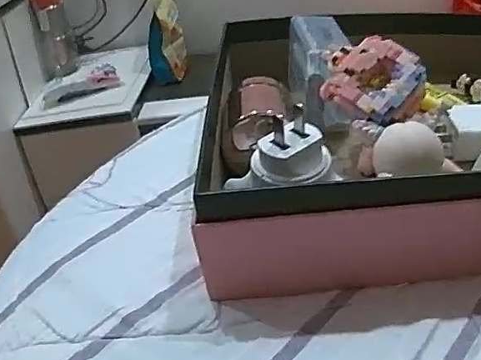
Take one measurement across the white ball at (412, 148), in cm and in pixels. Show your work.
Physical size: about 3.7 cm
Endpoints: (373, 148), (442, 148)
Size in the image = 442 - 373 = 69 px
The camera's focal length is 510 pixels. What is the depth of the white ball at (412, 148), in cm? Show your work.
Distance = focal length * physical size / size in the image = 510 * 3.7 / 69 = 27.3 cm
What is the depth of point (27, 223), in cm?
107.0
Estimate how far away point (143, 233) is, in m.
0.270
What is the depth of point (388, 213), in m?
0.213
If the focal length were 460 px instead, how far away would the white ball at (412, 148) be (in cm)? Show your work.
Distance = focal length * physical size / size in the image = 460 * 3.7 / 69 = 24.7 cm
